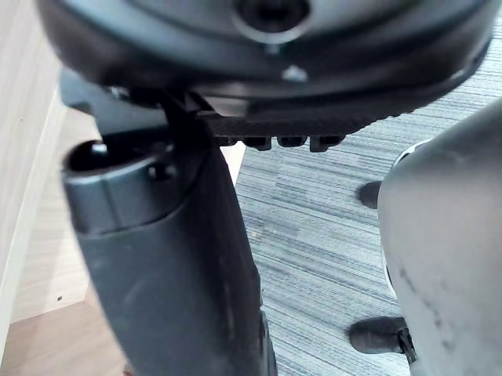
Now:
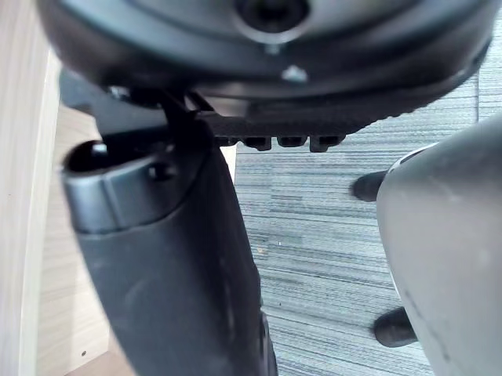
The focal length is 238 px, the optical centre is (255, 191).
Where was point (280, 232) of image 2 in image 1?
[277, 220]
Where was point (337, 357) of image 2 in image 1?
[308, 352]
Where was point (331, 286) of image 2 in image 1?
[317, 282]
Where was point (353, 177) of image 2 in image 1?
[362, 181]
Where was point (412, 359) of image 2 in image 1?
[381, 369]
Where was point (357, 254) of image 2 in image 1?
[349, 257]
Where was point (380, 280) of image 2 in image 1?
[367, 286]
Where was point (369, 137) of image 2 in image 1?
[387, 144]
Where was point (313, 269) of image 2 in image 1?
[302, 263]
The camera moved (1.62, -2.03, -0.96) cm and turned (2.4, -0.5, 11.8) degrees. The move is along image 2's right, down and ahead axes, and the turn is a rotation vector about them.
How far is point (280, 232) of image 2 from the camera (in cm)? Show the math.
In image 1: (277, 220)
Lens distortion: small
With the camera's turn undone = (277, 220) rotated by (-2.4, 0.5, -11.8) degrees = (286, 225)
Shift in y = 225 - 232 = -7 px, too small to triangulate
Estimated depth: about 67.9 cm
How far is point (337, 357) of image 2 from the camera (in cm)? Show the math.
In image 1: (308, 352)
Lens distortion: small
With the camera's turn undone = (308, 352) rotated by (-2.4, 0.5, -11.8) degrees = (346, 352)
Shift in x = 346 - 337 = 9 px, too small to triangulate
Estimated depth: about 60.6 cm
